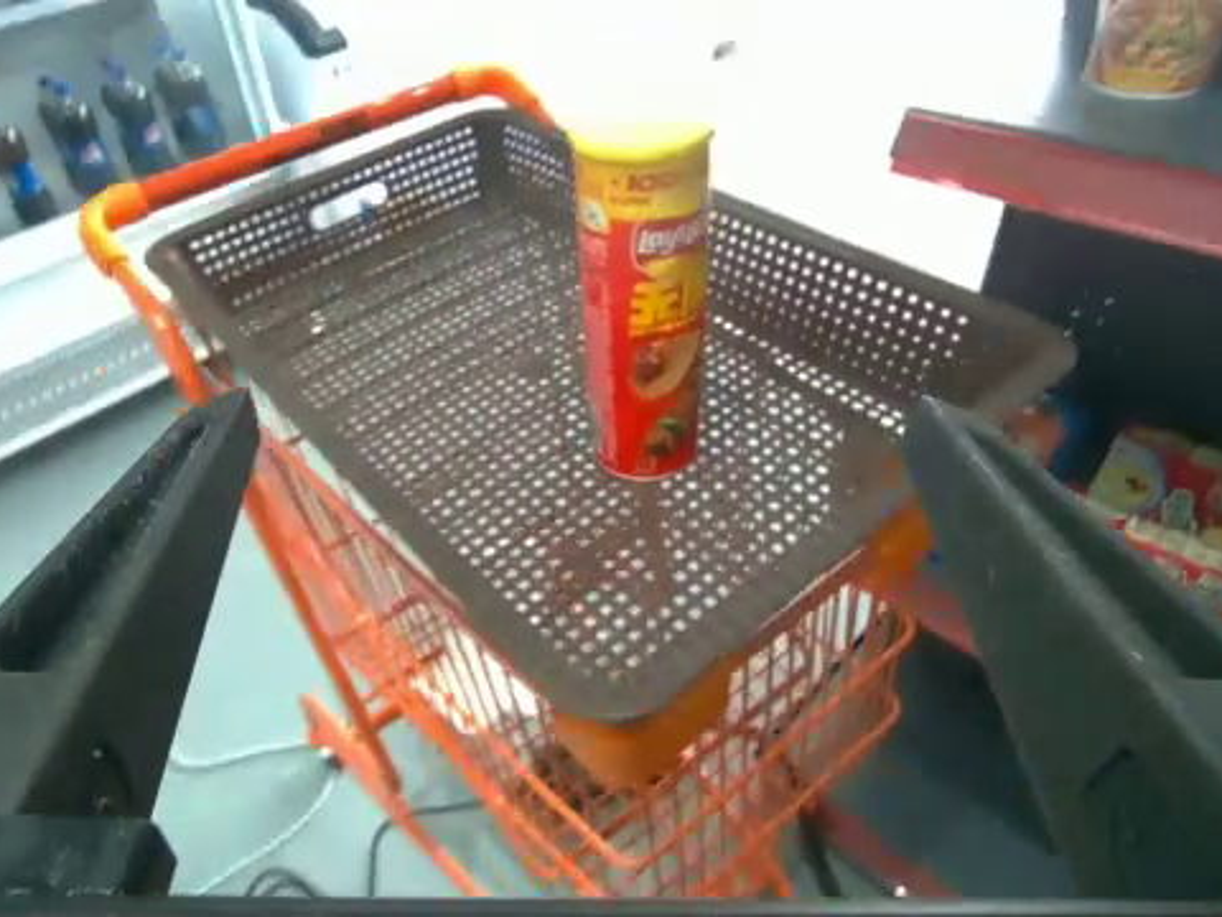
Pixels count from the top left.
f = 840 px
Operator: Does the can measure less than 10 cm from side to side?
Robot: yes
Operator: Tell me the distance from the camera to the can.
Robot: 41.9 cm
